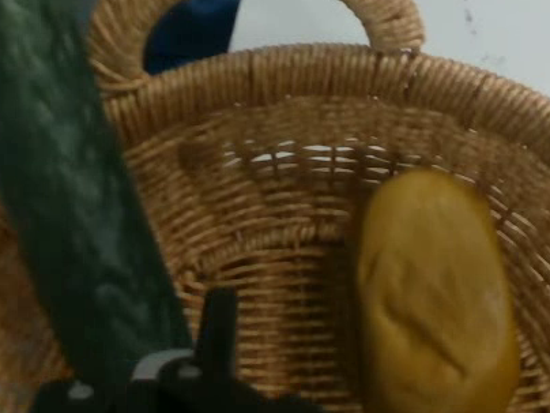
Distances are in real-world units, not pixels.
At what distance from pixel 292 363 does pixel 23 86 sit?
0.141 metres

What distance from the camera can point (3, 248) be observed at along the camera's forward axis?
0.277 metres

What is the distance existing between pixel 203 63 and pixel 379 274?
9.0 centimetres

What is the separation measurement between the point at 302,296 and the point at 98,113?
0.372 feet

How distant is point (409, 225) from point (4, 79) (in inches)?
4.99

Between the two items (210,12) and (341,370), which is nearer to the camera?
(341,370)

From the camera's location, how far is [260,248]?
32.1cm

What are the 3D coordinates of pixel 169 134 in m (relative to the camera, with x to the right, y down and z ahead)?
(-0.037, -0.025, 0.288)

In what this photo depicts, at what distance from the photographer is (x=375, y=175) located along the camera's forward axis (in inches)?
11.99

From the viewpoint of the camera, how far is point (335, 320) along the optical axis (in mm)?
309

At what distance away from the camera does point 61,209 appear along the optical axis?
23.0cm

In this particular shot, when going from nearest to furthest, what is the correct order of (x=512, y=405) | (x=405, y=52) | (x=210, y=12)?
(x=405, y=52) → (x=512, y=405) → (x=210, y=12)

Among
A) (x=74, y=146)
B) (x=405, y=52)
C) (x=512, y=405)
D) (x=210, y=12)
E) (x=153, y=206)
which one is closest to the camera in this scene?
(x=74, y=146)

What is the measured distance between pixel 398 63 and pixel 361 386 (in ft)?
0.338

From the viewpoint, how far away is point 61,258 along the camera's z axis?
0.230 m

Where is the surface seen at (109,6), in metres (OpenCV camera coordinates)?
(-0.050, -0.061, 0.250)

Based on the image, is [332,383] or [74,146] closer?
[74,146]

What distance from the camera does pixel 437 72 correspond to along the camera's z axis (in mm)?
261

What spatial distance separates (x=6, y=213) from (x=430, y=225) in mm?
126

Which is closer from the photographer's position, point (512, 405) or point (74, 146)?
point (74, 146)

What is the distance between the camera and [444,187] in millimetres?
261

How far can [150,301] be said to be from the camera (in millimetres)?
234

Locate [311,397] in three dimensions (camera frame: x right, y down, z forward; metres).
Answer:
(0.013, 0.068, 0.300)
